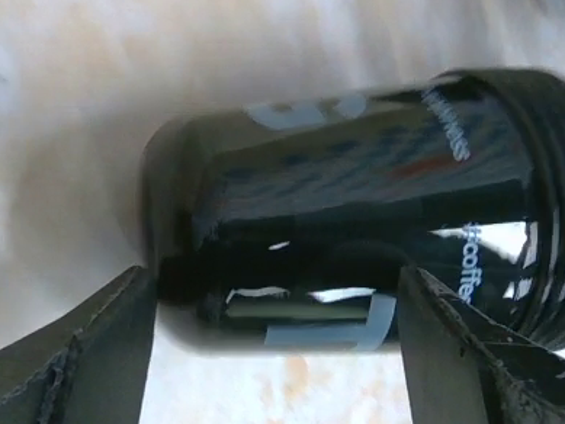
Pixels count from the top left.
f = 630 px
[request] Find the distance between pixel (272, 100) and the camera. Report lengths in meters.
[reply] That's 0.235 meters.
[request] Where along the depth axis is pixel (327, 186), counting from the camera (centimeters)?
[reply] Somewhere near 14.8 centimeters.
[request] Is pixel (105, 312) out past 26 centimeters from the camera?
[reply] no
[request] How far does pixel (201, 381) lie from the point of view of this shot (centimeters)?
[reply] I'd estimate 21.0 centimeters.
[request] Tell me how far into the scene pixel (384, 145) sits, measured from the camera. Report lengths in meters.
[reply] Close to 0.155 meters.
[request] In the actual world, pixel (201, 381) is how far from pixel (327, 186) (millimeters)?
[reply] About 95 millimeters.
